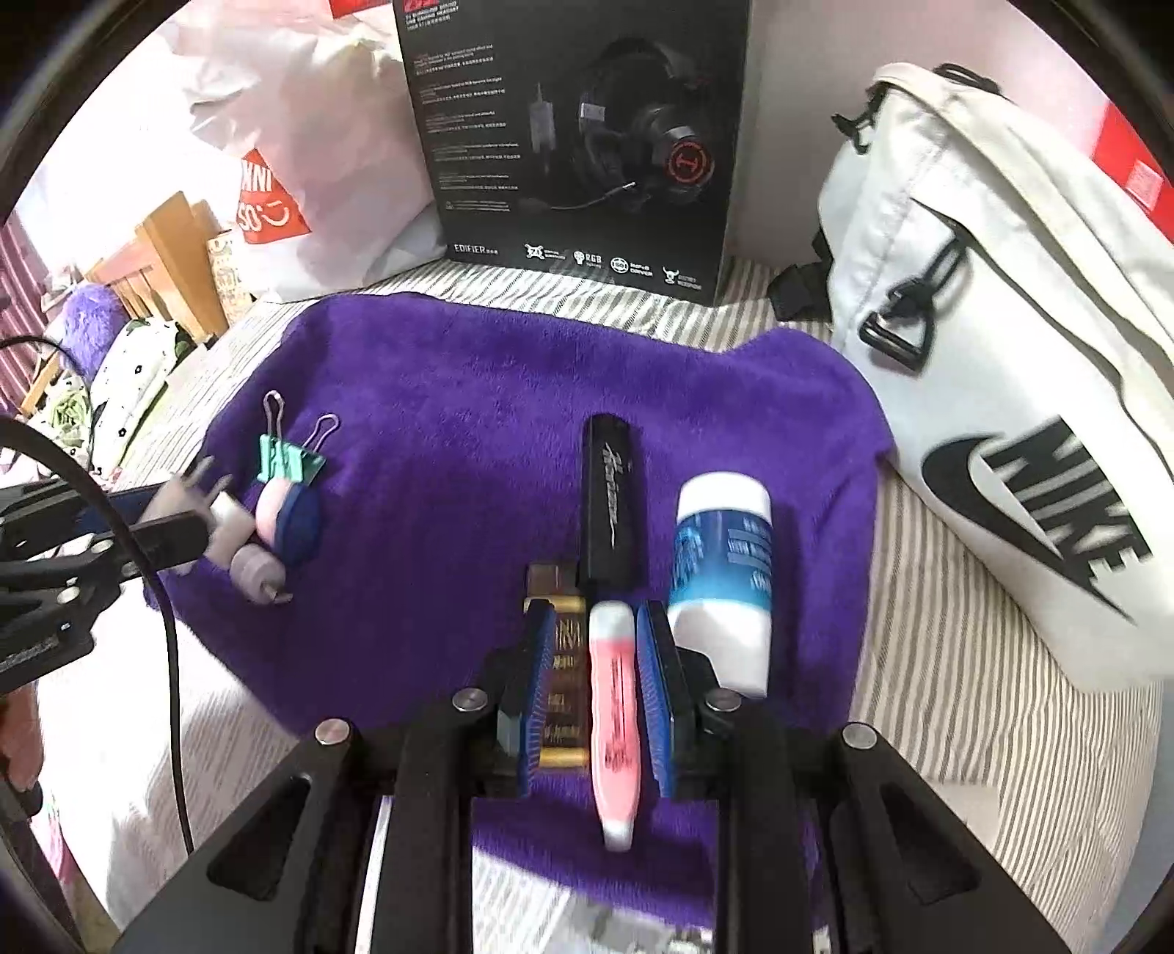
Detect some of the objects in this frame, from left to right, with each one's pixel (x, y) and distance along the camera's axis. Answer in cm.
purple towel: [452, 468]; 20.4 cm
pink highlighter pen: [615, 740]; 13.3 cm
white blue bottle: [720, 607]; 13.2 cm

